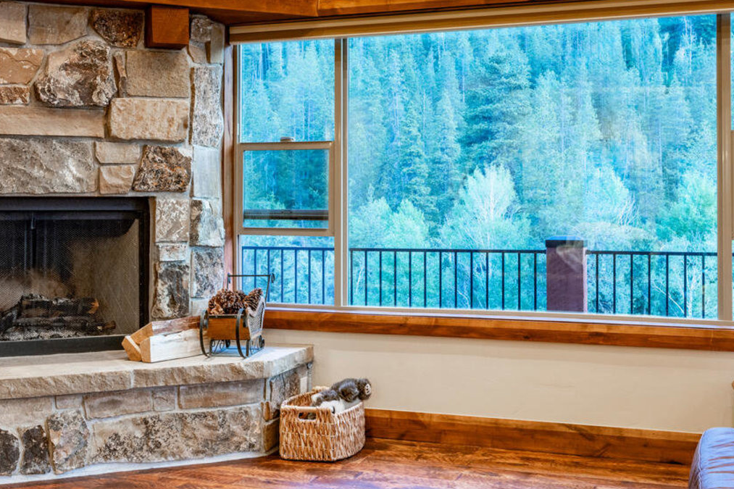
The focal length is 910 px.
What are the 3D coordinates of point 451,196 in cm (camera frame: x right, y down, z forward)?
(39, -23, 431)

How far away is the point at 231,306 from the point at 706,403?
204 cm

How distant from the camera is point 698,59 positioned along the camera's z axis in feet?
13.1

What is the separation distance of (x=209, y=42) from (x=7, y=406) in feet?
6.08

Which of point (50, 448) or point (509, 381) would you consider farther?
point (509, 381)

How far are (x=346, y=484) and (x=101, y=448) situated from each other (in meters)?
1.00

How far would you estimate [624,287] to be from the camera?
413cm

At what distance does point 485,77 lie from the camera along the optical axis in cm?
426

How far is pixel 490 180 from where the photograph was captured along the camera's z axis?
4268mm

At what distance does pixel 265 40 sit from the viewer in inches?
173

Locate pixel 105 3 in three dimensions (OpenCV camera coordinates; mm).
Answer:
(-1120, -1034, 3766)

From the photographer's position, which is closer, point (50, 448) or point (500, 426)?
point (50, 448)

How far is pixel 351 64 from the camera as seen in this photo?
14.3ft

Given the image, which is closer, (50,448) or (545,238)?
(50,448)

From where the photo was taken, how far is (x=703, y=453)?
2.59 meters

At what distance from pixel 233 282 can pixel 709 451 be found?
2.45 meters

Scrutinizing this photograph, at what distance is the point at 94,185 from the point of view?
3891 millimetres

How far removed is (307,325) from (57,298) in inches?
46.3

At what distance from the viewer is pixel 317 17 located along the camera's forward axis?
4.24 metres

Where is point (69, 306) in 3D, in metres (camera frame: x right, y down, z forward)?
(-1.36, 0.29, 4.08)

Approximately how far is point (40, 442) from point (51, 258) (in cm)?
90
